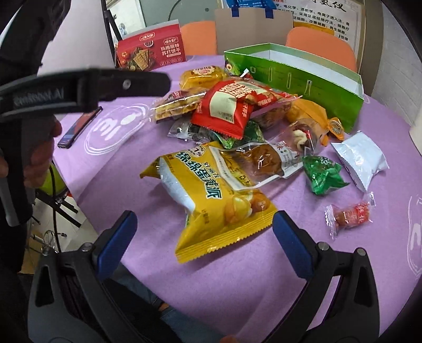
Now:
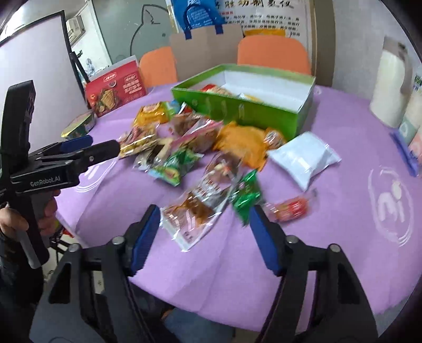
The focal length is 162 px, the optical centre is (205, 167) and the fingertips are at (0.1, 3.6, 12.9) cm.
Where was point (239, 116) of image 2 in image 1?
[304, 91]
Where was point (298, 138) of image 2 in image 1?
[357, 137]
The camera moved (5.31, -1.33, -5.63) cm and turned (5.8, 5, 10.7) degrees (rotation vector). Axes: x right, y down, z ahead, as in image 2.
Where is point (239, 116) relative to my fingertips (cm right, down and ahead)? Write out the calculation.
Match in image 1: (304, 91)
Lens distortion: too large to triangulate
Depth by eye ≈ 25.5 cm
Right of the camera ≈ 5.6 cm
Down from the camera ≈ -8.4 cm
From the fingertips = (right, down, depth) - fingertips = (5.6, -8.4, 25.5) - (0.1, 3.6, 12.9) = (5.5, -12.0, 12.6) cm
Between the fingers? no
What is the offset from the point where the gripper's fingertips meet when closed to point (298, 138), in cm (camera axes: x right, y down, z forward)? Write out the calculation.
Match in image 1: (357, 137)
Lens distortion: too large to triangulate
Depth by eye ≈ 20.1 cm
Right of the camera ≈ 13.3 cm
Down from the camera ≈ -4.0 cm
From the fingertips = (right, down, depth) - fingertips = (13.3, -4.0, 20.1) - (0.1, 3.6, 12.9) = (13.2, -7.6, 7.2) cm
Between the fingers? no
